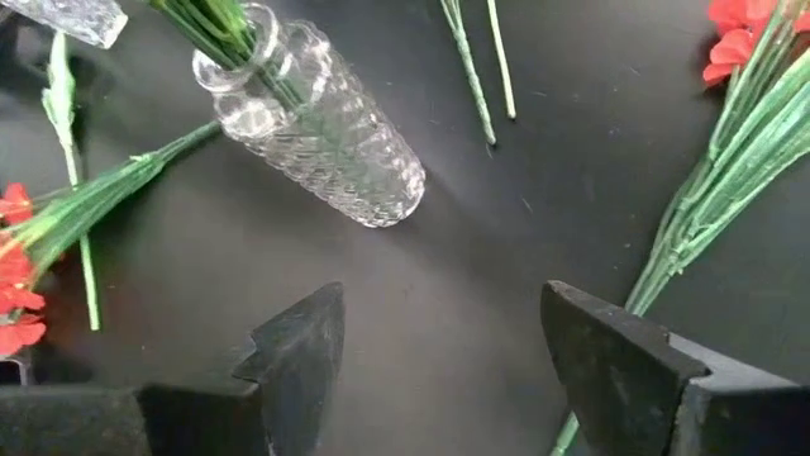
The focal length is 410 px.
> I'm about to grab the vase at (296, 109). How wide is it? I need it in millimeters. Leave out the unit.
48
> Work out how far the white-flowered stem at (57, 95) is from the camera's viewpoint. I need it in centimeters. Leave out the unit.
38.4
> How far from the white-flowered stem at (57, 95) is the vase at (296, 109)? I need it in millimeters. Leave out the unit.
390
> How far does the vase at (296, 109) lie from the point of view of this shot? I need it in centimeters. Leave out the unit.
14.4
